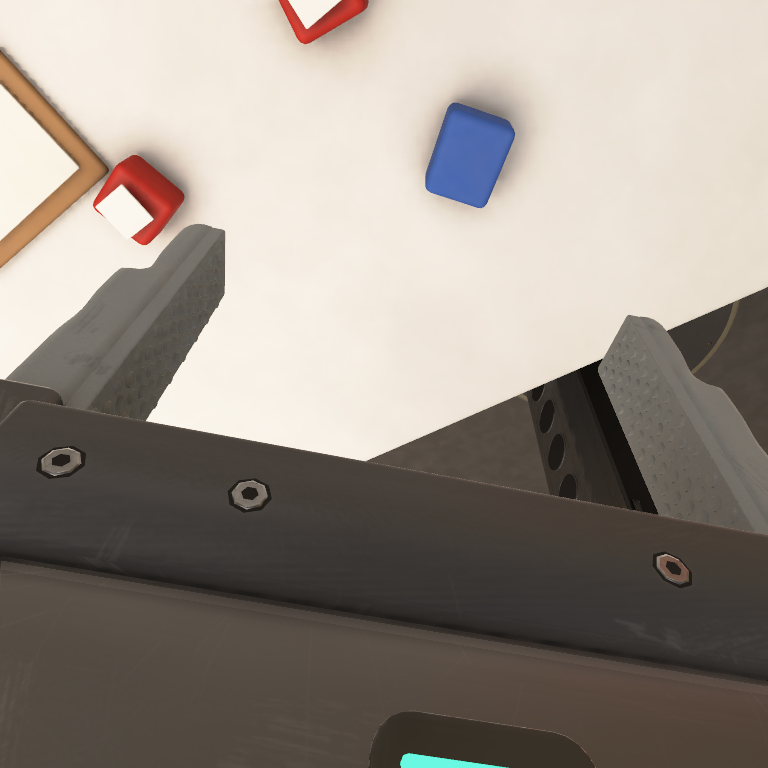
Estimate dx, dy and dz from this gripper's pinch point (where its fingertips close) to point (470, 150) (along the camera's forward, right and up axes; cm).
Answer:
(23.0, 5.0, 14.4)

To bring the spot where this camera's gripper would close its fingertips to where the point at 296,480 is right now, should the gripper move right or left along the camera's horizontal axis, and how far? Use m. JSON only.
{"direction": "left", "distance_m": 0.021}

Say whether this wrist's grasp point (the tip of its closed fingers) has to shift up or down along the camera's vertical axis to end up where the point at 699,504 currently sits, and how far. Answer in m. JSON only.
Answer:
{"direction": "down", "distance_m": 0.046}

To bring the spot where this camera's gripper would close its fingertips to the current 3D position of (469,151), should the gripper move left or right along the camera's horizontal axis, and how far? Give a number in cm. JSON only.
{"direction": "right", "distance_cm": 5.0}

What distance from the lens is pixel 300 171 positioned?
432mm

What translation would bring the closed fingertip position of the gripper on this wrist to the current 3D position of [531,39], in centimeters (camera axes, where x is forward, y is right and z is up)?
(21.7, 9.0, 21.4)

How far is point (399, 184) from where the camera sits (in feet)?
1.420

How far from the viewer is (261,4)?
365 millimetres

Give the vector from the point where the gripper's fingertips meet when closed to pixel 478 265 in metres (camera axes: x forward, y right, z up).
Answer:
(0.320, 0.072, 0.082)

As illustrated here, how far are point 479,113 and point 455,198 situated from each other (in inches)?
2.32

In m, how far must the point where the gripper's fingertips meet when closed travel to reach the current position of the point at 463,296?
0.350

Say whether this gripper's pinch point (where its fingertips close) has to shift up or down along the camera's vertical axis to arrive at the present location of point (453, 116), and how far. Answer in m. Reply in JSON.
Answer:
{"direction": "up", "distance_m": 0.162}

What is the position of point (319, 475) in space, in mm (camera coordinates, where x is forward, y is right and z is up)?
(64, -8, -11)

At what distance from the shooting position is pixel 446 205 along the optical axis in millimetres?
441

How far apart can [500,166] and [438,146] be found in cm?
4.7

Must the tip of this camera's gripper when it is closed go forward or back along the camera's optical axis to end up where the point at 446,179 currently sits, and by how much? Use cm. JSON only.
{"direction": "forward", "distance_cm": 24.4}

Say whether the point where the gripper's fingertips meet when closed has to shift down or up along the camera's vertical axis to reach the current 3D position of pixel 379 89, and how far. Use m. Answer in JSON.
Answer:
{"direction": "up", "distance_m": 0.193}

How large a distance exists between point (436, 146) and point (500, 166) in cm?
4.9

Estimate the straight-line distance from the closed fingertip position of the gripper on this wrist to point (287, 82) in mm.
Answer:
325

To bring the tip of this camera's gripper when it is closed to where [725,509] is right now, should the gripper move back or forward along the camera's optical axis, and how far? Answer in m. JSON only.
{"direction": "back", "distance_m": 0.052}
